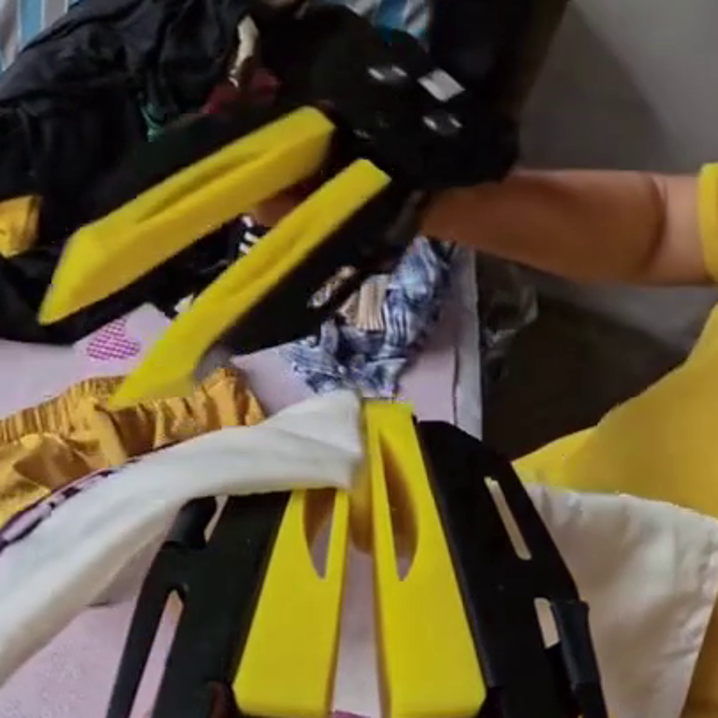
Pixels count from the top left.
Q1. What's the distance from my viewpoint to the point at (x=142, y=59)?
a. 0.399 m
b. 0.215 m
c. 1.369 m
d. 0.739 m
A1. d

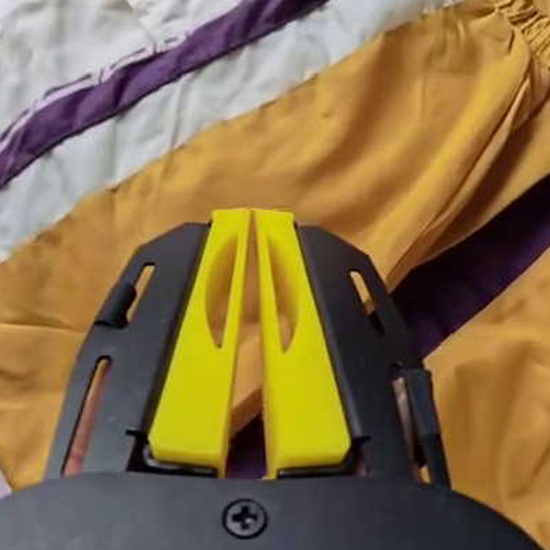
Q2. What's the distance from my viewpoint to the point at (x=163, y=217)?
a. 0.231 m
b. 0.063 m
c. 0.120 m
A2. a

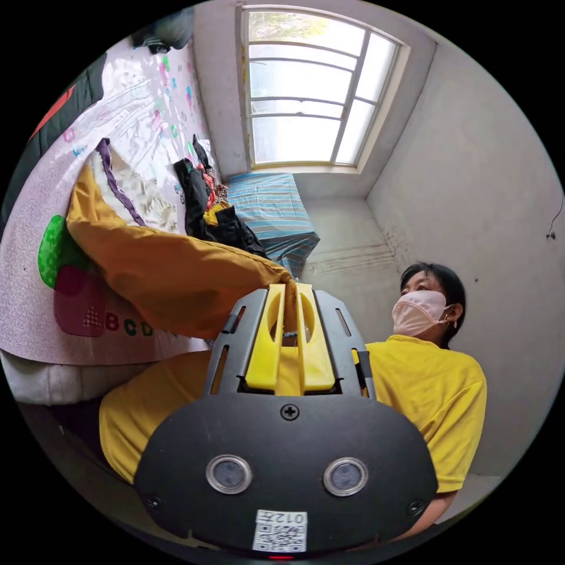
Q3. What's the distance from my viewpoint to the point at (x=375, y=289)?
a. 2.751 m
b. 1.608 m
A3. a

